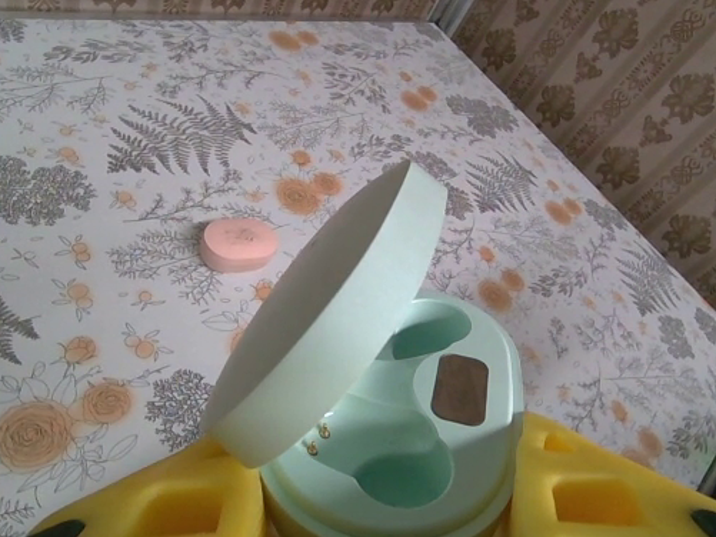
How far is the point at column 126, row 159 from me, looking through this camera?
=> 0.47 m.
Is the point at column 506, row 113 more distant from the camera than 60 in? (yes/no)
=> No.
